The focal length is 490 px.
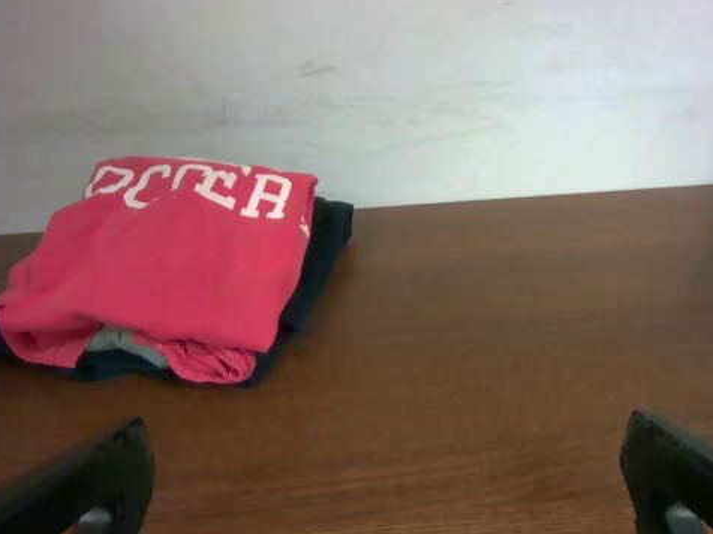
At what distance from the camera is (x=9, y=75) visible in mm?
552

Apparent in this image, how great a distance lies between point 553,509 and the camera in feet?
0.837

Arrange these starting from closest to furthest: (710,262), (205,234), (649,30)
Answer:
(205,234) < (710,262) < (649,30)

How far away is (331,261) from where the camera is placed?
47.4 cm

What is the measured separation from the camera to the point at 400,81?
1.811 ft

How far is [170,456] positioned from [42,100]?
45.9cm

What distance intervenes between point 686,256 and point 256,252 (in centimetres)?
41.6

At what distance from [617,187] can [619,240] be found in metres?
0.148

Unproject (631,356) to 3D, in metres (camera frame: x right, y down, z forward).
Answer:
(0.206, 0.068, 0.350)

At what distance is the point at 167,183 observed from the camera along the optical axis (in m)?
0.410

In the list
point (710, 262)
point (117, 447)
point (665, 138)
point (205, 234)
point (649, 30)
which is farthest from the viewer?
point (665, 138)

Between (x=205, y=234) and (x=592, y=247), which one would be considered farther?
(x=592, y=247)

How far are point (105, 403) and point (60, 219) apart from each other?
0.508 feet

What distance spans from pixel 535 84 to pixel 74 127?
53.6 centimetres

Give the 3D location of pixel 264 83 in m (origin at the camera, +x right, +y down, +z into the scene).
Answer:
(-0.102, -0.207, 0.554)

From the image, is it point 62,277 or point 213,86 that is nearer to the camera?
point 62,277

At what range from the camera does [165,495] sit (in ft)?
0.949

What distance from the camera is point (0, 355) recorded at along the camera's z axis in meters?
0.405

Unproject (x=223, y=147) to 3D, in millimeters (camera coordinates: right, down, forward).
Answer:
(-156, -142, 589)

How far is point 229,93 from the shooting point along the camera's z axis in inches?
22.01

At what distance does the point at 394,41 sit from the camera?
1.742 feet

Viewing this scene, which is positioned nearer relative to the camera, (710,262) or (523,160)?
(710,262)

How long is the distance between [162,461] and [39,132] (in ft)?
1.499
